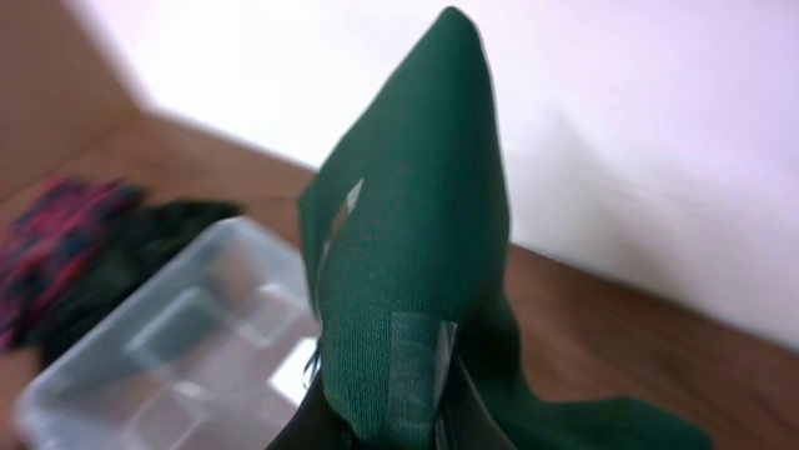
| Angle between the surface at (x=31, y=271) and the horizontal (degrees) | 2 |
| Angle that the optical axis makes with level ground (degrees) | 50 |
